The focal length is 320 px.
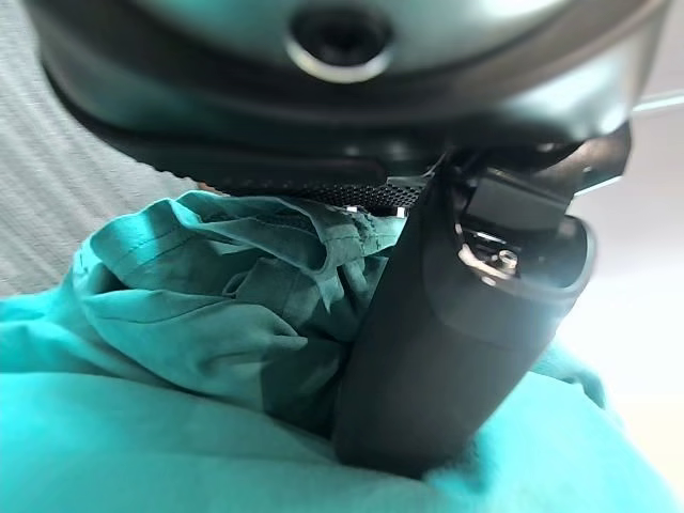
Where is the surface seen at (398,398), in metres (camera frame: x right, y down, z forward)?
(0.010, 0.031, 0.078)

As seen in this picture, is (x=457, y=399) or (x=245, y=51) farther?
(x=457, y=399)

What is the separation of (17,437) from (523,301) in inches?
5.59

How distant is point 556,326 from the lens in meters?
0.064

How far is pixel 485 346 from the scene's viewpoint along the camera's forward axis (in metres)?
0.066

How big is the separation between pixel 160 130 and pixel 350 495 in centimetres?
9.2

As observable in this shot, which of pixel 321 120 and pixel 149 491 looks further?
pixel 149 491

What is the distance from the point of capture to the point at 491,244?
0.067 m

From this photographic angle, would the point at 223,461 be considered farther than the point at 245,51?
Yes

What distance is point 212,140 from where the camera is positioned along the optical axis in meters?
0.063

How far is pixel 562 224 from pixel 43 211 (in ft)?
2.634

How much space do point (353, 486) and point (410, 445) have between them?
18 millimetres

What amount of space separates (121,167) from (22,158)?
0.484 ft

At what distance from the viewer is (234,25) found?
0.045m

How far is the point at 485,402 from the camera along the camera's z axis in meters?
0.076

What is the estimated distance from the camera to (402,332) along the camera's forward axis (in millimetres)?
73

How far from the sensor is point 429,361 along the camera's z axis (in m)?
0.072

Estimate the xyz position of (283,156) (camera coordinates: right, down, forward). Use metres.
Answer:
(-0.015, -0.023, 0.065)

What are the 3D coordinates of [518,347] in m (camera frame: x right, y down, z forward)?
(0.033, 0.016, 0.066)

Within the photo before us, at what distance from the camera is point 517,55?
45 millimetres
